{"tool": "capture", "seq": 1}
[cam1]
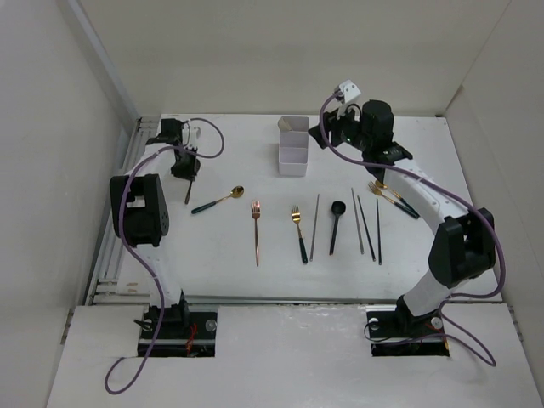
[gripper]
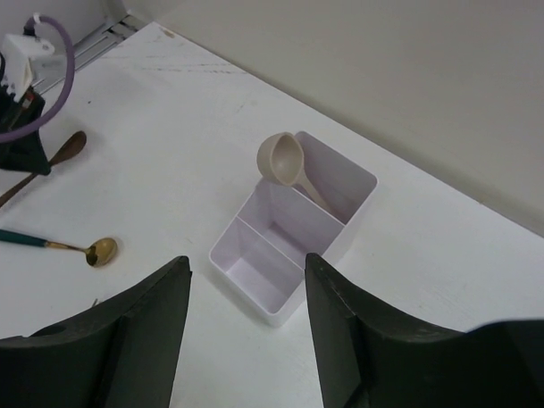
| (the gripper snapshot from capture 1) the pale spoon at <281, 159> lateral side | Right |
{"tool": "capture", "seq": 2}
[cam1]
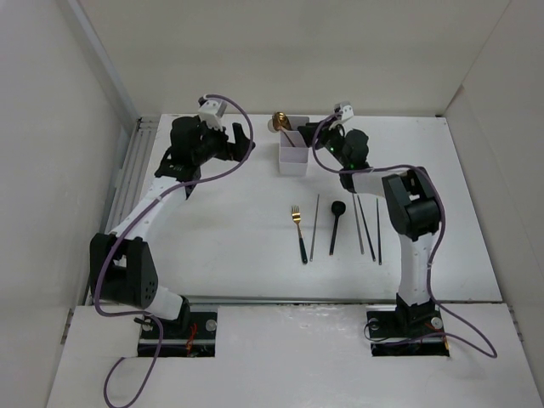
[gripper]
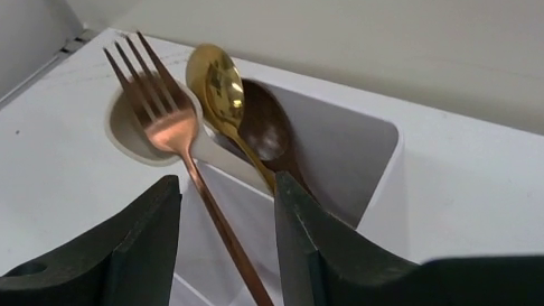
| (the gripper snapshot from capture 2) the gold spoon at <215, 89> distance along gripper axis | 3.0 inches |
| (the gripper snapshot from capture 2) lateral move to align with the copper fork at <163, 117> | Left 1.3 inches |
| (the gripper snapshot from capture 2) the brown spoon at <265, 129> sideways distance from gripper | Right 0.7 inches |
